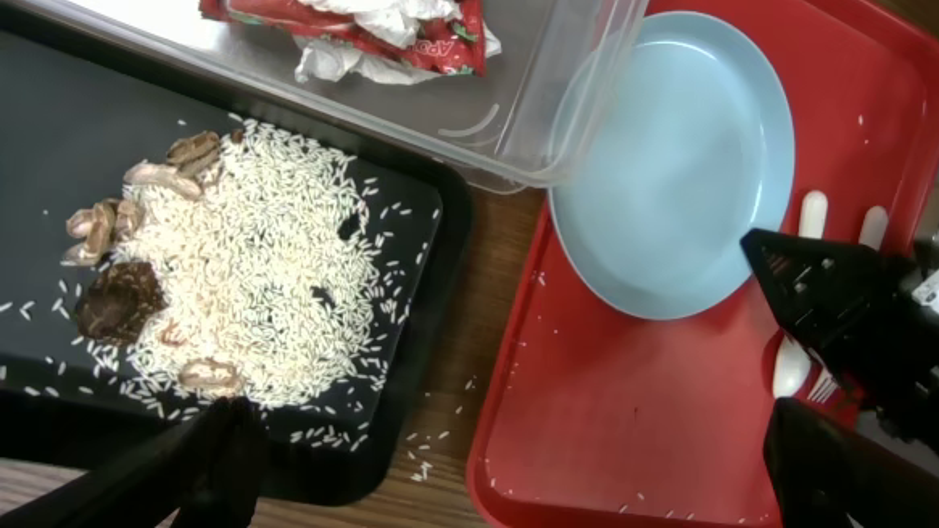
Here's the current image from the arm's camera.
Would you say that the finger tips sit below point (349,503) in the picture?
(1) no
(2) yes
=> 1
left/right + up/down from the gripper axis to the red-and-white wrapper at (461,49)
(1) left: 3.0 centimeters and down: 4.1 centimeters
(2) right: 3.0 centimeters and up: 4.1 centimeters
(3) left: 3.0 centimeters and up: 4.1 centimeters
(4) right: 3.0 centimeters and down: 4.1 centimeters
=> 3
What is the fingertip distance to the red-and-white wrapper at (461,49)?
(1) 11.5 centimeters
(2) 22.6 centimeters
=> 2
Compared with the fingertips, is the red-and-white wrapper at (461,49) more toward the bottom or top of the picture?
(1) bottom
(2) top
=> 2
